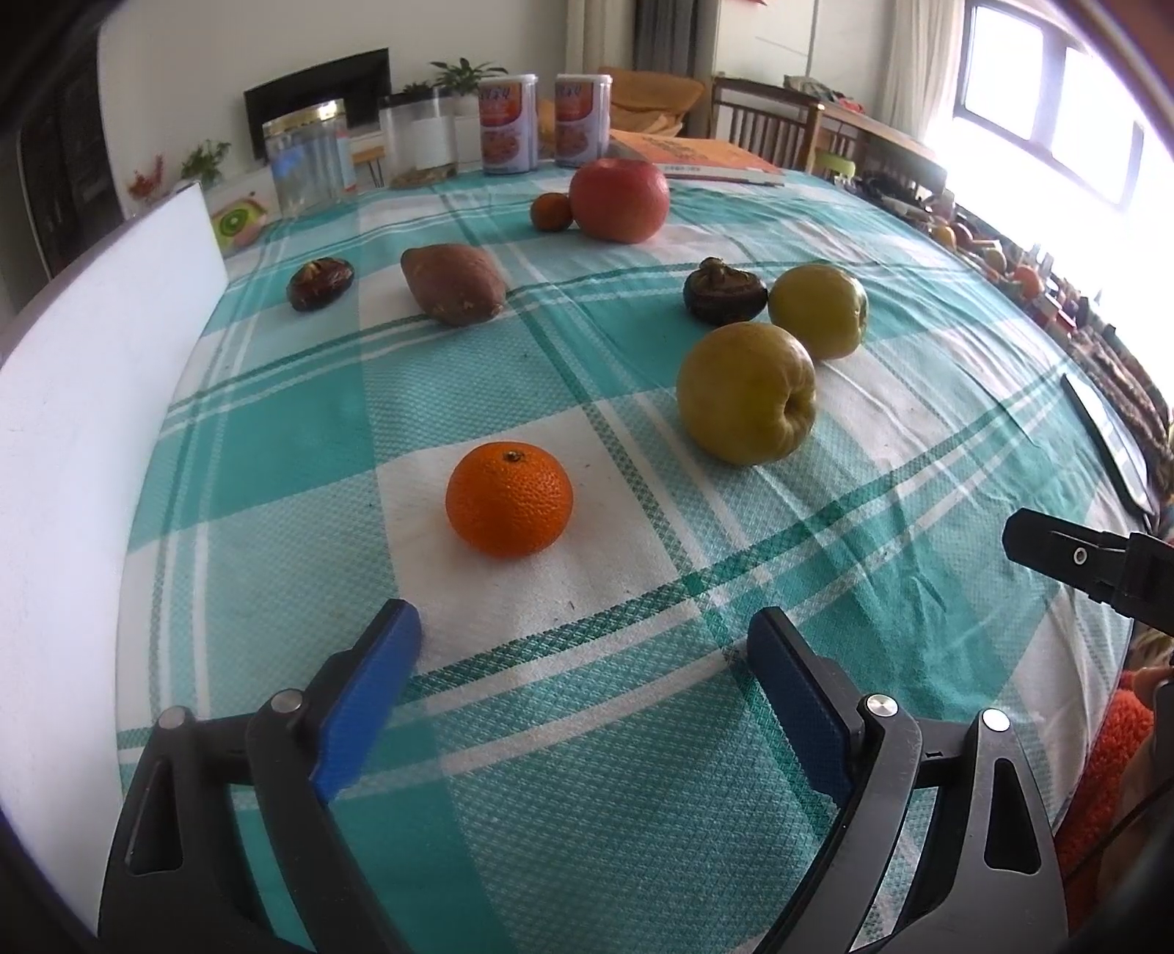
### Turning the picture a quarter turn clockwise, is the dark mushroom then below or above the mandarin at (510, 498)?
below

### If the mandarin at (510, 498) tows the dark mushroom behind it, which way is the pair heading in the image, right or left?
left

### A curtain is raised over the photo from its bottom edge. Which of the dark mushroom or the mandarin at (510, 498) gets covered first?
the mandarin

